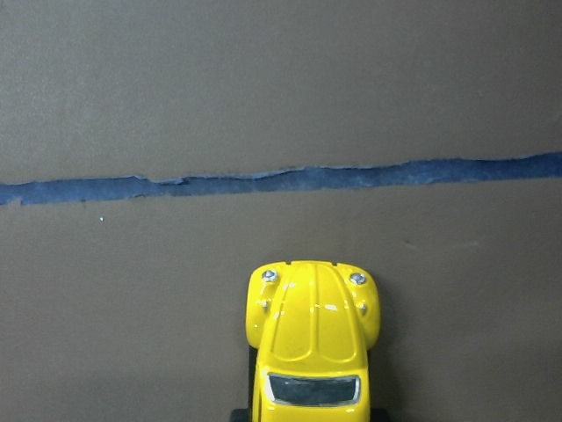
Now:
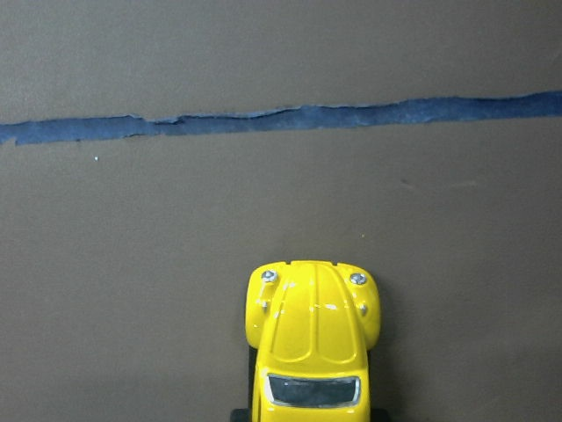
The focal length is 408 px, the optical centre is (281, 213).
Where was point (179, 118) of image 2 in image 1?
[184, 179]
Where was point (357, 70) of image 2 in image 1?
[360, 132]
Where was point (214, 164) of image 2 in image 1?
[219, 225]
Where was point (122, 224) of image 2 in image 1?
[127, 284]
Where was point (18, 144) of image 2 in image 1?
[23, 204]
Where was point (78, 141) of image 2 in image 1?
[83, 201]
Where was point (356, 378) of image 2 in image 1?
moved
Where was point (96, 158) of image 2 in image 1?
[101, 219]
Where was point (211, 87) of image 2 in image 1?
[215, 148]
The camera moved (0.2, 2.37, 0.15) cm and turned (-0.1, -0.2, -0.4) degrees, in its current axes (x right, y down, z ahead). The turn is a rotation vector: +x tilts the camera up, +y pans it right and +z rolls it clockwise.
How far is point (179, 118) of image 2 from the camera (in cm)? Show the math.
Match in image 1: (184, 179)
Lens distortion: small
Corrected for the turn = (184, 179) rotated by (0.1, 0.2, 0.4) degrees = (186, 178)
Disparity in y = 178 − 118 = 60 px
Pixels from centre = 178 − 213 = -35 px
Depth = (focal length × move down − pixels from centre × move ahead) ÷ disparity = (408 × 2.37 − (-35) × 0.15) ÷ 60 = (966.96 − (-5.25)) ÷ 60 = 972.21 ÷ 60 = 16.2 cm
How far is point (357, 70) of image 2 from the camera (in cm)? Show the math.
Match in image 1: (360, 132)
Lens distortion: small
Corrected for the turn = (360, 132) rotated by (0.1, 0.2, 0.4) degrees = (362, 132)
Disparity in y = 132 − 70 = 62 px
Pixels from centre = 132 − 213 = -81 px
Depth = (focal length × move down − pixels from centre × move ahead) ÷ disparity = (408 × 2.37 − (-81) × 0.15) ÷ 62 = (966.96 − (-12.15)) ÷ 62 = 979.11 ÷ 62 = 15.8 cm
